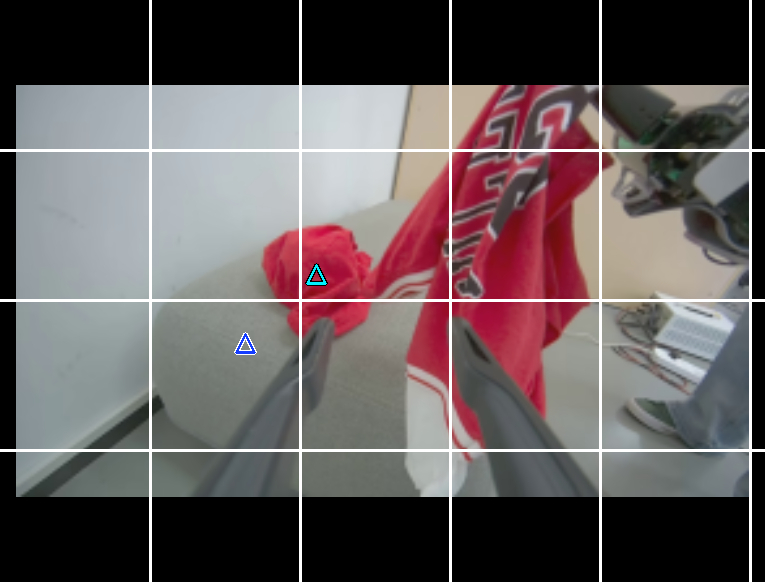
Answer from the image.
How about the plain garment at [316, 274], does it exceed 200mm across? No
